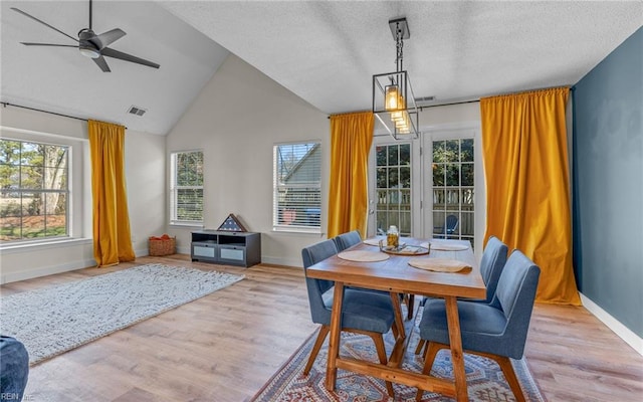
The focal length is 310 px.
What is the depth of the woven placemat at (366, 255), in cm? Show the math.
Opposite edges: (337, 256), (389, 256)
True span ≈ 37.2 cm
Span in pixels = 389 − 337 = 52 px
Depth = focal length × true span ÷ span in pixels = 310 × 37.2 ÷ 52 = 221.8 cm
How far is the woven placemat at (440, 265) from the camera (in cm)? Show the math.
Opposite edges: (408, 263), (472, 267)
True span ≈ 40.2 cm
Span in pixels = √((472 − 408)² + (267 − 263)²) = 64 px
Depth = focal length × true span ÷ span in pixels = 310 × 40.2 ÷ 64 = 194.7 cm
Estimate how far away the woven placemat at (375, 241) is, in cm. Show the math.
Opposite edges: (362, 242), (385, 241)
True span ≈ 21.7 cm
Span in pixels = √((385 − 362)² + (242 − 241)²) = 23 px
Depth = focal length × true span ÷ span in pixels = 310 × 21.7 ÷ 23 = 292.5 cm
